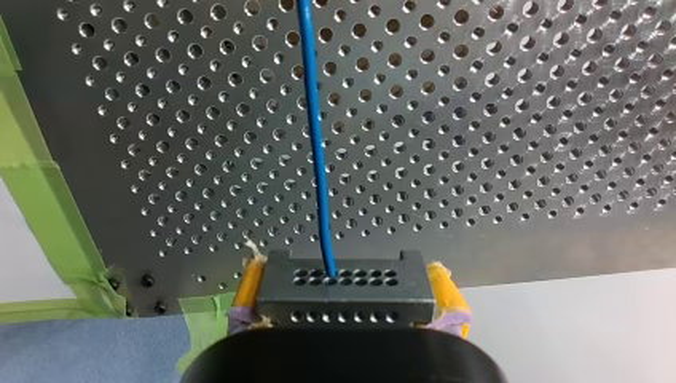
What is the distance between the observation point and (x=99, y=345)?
535mm

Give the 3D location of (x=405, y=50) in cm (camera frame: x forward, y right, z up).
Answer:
(29.3, 4.0, 9.4)

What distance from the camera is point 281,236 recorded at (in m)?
0.37

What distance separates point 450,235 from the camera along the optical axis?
0.37 meters

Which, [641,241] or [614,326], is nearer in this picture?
[641,241]

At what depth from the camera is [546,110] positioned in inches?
12.42

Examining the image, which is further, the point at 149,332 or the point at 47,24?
the point at 149,332

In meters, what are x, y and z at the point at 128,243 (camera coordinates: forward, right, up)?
(0.375, -0.165, -0.030)

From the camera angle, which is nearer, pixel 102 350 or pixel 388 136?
pixel 388 136

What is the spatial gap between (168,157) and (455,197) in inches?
8.12

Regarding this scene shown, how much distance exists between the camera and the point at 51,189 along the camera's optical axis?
1.138 ft

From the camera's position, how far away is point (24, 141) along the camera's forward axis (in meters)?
0.33

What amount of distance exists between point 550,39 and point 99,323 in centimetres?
51.4

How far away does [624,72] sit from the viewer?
11.89 inches

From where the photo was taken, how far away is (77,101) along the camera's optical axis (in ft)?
1.02

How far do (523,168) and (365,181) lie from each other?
111 mm

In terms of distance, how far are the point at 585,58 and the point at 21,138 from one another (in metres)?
0.37

